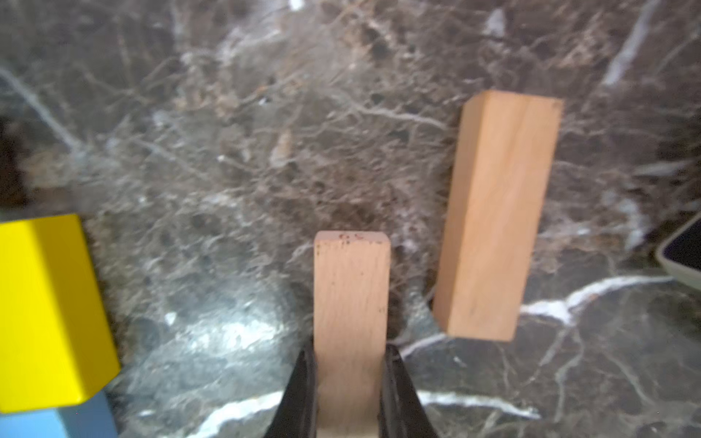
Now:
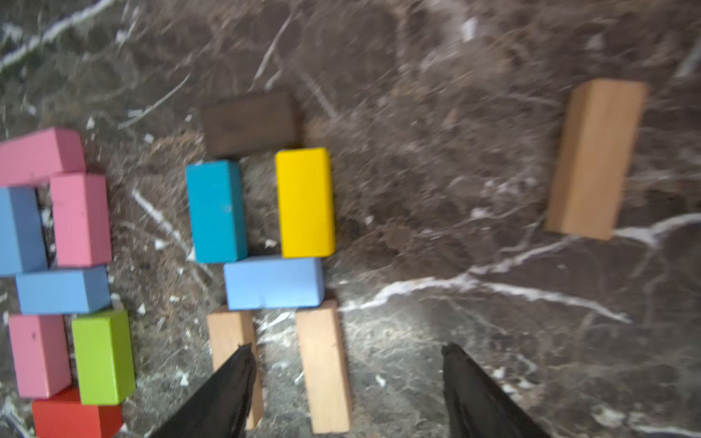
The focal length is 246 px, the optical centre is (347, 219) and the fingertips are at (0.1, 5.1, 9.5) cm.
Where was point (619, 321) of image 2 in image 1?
[526, 417]
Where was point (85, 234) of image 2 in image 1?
out of view
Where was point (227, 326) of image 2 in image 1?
out of view
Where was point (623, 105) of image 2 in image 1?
[531, 134]
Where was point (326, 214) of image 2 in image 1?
[62, 337]
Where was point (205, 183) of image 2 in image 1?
out of view
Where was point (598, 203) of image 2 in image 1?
[495, 292]
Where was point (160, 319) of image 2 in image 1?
out of view
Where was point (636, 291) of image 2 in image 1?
[546, 380]
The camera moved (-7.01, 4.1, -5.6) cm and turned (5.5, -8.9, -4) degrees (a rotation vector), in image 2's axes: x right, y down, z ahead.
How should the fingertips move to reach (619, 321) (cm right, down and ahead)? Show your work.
Match in image 1: (526, 417)
Lens distortion: small
Without the rotation = (526, 417) rotated by (-5.5, 8.9, 4) degrees = (596, 511)
Disparity in y = 511 − 321 = 190 px
Pixels from centre = 511 − 219 = 292 px
Depth = (focal length × move down − pixels from centre × move ahead) ÷ disparity = (246 × 4.1 − 292 × (-5.6)) ÷ 190 = (1008.6 − (-1635.2)) ÷ 190 = 2643.8 ÷ 190 = 13.9 cm
Right of the camera ≈ 15.4 cm
Down from the camera ≈ 5.4 cm
Offset = (right, down, depth) − fingertips = (15.4, 5.4, 13.9) − (0.1, 5.1, 9.5) = (15.3, 0.3, 4.4) cm
Is that point where the fingertips would close? no
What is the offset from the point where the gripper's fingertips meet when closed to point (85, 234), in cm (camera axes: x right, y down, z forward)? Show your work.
Match in image 1: out of view, so can't triangulate
Depth by eye ≈ 17.1 cm
Right of the camera = (x − centre x) × depth ÷ focal length = (85 − 347) × 17.1 ÷ 246 = -18.2 cm
Down from the camera = (y − centre y) × depth ÷ focal length = (234 − 219) × 17.1 ÷ 246 = 1.0 cm
Offset = (right, down, depth) − fingertips = (-18.2, 1.0, 17.1) − (0.1, 5.1, 9.5) = (-18.3, -4.1, 7.6) cm
Is that point where the fingertips would close? no
